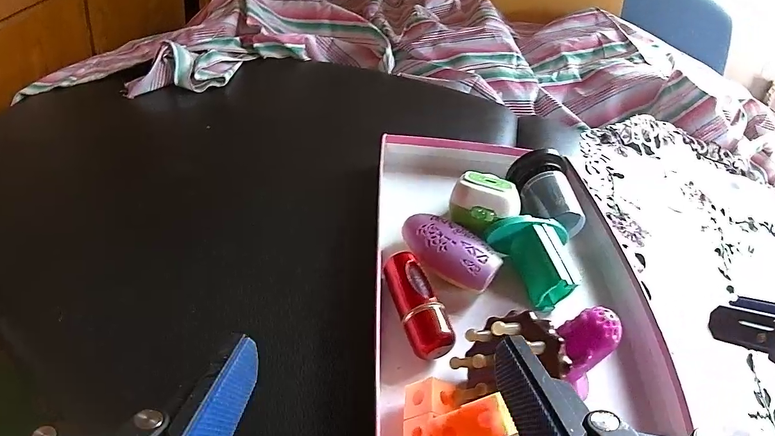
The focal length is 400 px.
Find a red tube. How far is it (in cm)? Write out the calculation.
Location: (420, 305)
Opposite edges: (398, 312), (435, 297)
Apparent span = √((435 - 398)² + (312 - 297)²) = 40 px
True span ≈ 2.3 cm
Depth = focal length × true span / apparent span = 400 × 2.3 / 40 = 23.0 cm
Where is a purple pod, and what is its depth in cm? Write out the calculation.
Location: (452, 247)
Opposite edges: (402, 225), (494, 277)
Apparent span = √((494 - 402)² + (277 - 225)²) = 106 px
True span ≈ 7.3 cm
Depth = focal length × true span / apparent span = 400 × 7.3 / 106 = 27.5 cm
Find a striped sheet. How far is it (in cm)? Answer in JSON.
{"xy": [378, 42], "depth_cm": 59.6}
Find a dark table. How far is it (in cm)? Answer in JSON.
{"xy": [173, 196], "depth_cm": 32.7}
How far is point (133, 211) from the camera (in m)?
0.31
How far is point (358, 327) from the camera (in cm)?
24.9
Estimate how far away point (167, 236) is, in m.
0.29
